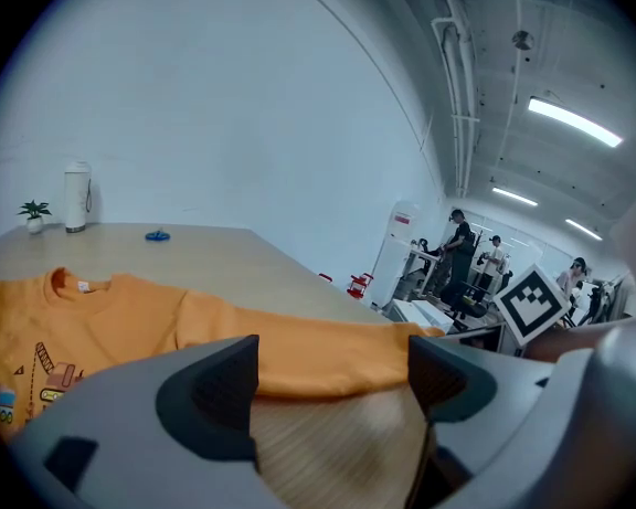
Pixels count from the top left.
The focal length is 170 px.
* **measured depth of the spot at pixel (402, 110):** 118.5 centimetres
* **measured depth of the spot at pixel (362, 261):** 167.0 centimetres
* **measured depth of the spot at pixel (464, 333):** 15.0 centimetres
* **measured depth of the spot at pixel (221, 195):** 62.0 centimetres
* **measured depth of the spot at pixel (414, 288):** 284.4 centimetres
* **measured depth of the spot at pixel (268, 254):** 51.5 centimetres
